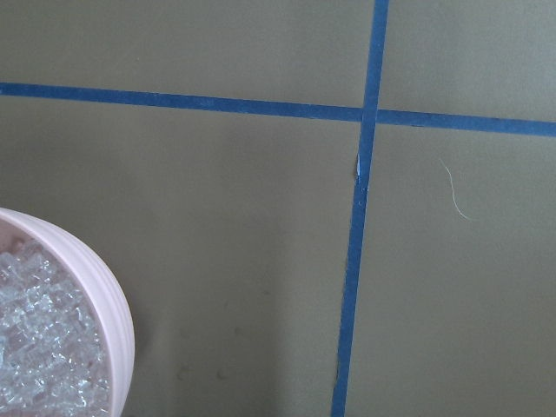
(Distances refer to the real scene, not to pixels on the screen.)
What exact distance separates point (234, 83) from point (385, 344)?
22.7cm

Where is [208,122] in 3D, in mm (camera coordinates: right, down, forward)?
(-53, -65, 305)

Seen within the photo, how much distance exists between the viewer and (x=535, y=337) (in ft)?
0.964

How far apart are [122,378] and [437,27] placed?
312mm

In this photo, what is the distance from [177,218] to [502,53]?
0.876ft

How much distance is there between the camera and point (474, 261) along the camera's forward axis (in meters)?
0.295

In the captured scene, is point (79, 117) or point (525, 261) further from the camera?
point (79, 117)

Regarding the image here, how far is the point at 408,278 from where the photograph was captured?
11.77 inches

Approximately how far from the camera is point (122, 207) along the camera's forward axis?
31.4 centimetres

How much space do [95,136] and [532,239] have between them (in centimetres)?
33.7

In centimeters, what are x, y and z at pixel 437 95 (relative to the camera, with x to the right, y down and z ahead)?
(11.5, -8.1, 29.1)

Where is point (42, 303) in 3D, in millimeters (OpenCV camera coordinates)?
(-162, 66, 273)

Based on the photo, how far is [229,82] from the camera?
0.992 ft

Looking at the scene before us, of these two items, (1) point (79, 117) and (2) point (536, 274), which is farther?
(1) point (79, 117)

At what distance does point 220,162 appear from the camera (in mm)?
306

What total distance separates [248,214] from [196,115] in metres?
0.084

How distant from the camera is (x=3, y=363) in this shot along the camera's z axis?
10.33 inches

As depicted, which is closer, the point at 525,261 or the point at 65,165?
the point at 525,261

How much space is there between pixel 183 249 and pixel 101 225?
0.069m

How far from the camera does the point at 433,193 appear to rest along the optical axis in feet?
0.966

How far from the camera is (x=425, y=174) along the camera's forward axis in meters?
0.294
